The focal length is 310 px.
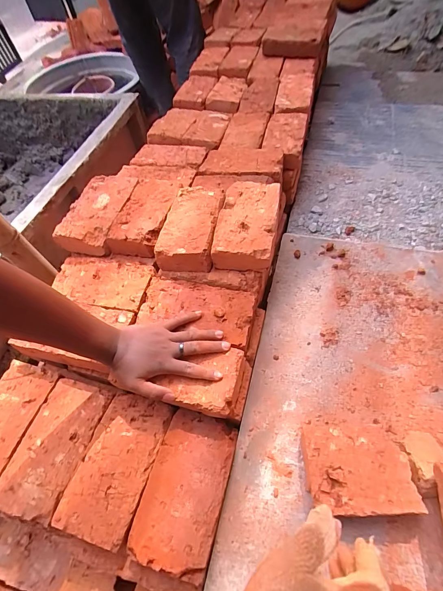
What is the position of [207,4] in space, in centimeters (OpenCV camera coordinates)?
(-6.0, -127.6, 137.2)

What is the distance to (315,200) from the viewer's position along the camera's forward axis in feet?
2.860

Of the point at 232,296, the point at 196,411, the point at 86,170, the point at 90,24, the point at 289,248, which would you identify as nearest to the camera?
the point at 196,411

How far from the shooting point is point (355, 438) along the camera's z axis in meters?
0.427

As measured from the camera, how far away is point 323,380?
52.8 cm

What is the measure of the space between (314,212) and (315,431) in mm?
594

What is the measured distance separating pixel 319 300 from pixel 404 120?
106.6 centimetres

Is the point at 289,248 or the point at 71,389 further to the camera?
the point at 289,248

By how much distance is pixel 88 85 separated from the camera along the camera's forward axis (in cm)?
157.7

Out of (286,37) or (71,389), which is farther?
(286,37)

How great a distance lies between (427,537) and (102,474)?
44.1 centimetres

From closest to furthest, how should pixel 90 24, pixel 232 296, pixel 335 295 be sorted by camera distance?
pixel 232 296, pixel 335 295, pixel 90 24

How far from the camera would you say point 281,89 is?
0.922 m

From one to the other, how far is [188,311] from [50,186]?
0.699 metres

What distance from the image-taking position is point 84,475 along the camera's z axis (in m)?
0.454

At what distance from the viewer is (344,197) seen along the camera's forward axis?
86.3 cm

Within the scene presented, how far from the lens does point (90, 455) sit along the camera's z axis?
469 millimetres

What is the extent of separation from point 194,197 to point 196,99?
0.468 metres

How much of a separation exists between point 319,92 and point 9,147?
4.917 feet

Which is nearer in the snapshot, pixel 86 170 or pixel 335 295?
pixel 335 295

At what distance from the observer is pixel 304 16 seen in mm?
1064

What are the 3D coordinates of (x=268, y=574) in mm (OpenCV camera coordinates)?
(39, 228, 256)

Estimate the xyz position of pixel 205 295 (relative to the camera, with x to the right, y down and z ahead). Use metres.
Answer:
(-0.028, 0.000, 0.556)
